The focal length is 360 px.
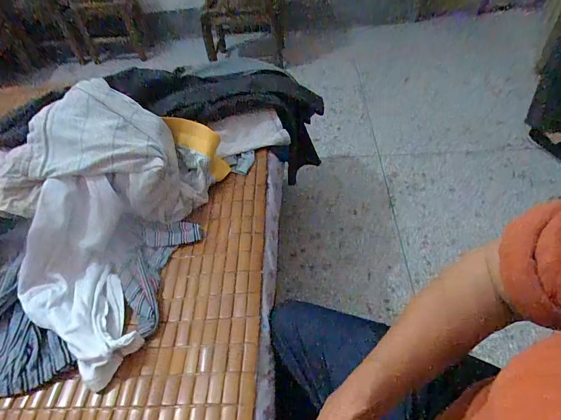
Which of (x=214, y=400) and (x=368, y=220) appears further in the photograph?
(x=368, y=220)

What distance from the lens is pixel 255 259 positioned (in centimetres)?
63.4

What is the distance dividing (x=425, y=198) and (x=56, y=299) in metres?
1.040

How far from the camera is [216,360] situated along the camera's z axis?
521 millimetres

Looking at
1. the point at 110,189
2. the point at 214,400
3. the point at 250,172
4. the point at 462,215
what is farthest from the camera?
the point at 462,215

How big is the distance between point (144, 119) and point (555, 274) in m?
0.685

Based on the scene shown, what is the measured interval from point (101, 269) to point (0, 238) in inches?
6.62

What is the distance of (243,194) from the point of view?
2.399 ft

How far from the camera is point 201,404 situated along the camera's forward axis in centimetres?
47.9

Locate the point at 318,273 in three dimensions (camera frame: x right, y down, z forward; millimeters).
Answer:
(118, 196, 1108)

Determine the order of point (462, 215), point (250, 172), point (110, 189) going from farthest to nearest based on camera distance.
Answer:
point (462, 215)
point (250, 172)
point (110, 189)

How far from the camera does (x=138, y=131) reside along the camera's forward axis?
688 mm

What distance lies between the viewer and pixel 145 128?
69.6 cm

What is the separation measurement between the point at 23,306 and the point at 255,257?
0.378 metres

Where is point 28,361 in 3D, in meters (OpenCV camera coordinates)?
(-0.369, 0.222, 0.529)

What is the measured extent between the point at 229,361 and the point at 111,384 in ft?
0.564

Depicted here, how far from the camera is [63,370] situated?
0.517 m

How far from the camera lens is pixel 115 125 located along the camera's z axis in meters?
0.669

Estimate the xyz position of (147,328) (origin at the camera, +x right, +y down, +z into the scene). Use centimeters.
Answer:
(-20.3, 18.1, 55.2)

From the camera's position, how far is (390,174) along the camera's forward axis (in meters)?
1.328

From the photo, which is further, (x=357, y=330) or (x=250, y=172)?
(x=250, y=172)

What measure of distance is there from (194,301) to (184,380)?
125mm

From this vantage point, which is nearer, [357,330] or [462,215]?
[357,330]
